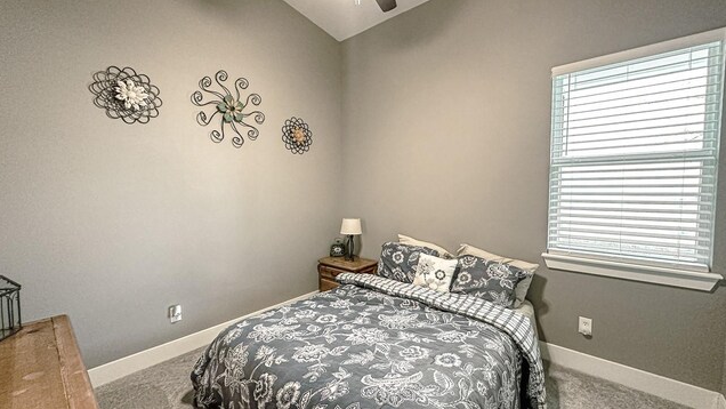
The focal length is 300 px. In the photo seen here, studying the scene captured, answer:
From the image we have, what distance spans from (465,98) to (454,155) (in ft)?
1.65

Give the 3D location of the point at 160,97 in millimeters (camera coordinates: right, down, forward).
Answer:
(-1524, -803, 2270)

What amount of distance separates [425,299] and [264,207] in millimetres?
1780

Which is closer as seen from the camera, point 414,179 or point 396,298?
point 396,298

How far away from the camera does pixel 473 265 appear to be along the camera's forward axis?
2.30 meters

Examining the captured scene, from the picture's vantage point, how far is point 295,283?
10.8 ft

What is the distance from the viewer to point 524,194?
2.39m

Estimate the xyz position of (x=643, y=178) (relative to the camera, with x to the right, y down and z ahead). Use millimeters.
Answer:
(1795, -164, 1931)

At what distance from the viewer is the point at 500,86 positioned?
8.14 ft

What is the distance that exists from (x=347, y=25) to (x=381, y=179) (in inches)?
68.9

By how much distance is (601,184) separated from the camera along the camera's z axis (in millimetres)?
2082

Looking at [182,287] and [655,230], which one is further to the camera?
[182,287]

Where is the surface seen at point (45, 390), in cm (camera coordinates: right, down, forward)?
(-111, 65, 105)

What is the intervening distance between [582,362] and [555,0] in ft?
8.63

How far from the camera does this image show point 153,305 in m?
2.31

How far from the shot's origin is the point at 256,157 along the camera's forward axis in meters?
2.89

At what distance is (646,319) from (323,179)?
296cm

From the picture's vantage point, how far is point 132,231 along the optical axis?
7.18 ft

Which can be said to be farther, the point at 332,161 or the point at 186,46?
the point at 332,161

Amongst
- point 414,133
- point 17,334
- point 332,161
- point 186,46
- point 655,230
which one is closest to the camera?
point 17,334

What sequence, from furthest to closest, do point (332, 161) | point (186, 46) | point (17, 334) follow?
1. point (332, 161)
2. point (186, 46)
3. point (17, 334)

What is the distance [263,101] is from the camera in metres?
2.90

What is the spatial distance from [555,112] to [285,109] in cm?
240
